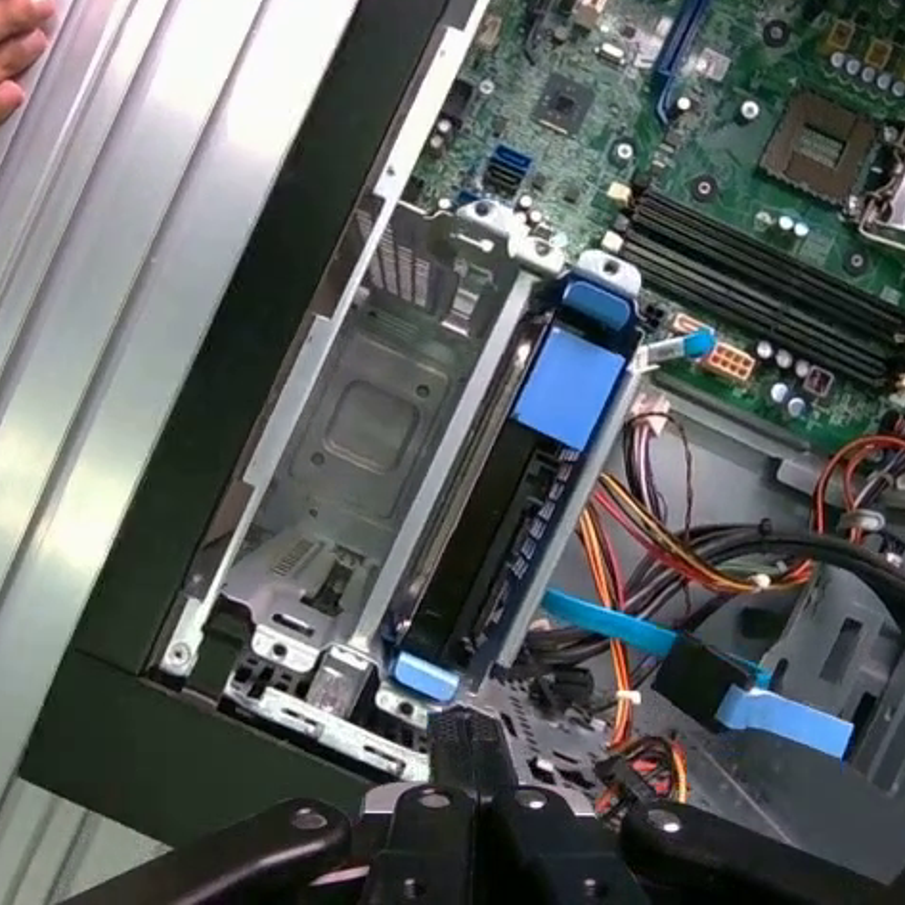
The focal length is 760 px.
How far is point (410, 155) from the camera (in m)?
0.18
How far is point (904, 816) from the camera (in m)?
0.25
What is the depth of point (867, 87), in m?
0.33
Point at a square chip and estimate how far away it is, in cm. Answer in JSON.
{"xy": [821, 144], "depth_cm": 33.4}
